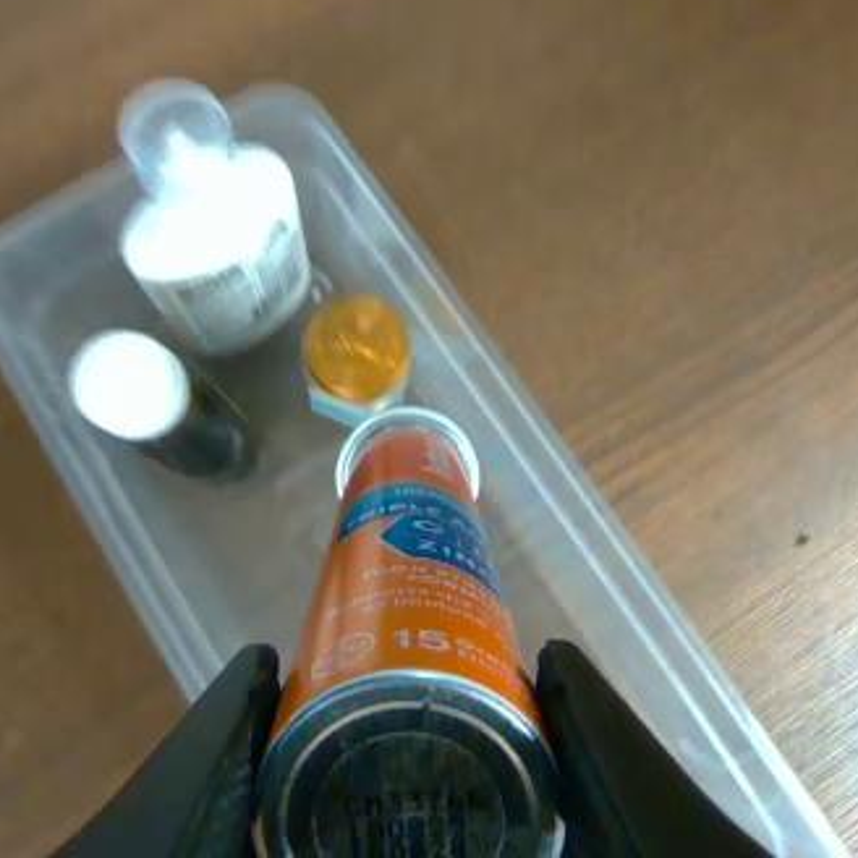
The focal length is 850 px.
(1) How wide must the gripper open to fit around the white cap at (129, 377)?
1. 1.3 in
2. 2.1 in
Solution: 1
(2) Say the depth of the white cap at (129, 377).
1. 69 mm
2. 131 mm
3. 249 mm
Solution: 3
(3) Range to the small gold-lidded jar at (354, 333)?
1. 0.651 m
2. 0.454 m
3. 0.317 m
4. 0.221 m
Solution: 3
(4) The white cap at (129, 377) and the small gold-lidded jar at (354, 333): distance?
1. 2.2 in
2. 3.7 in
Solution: 2
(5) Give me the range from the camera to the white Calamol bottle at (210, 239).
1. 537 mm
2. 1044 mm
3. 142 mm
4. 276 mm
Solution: 4
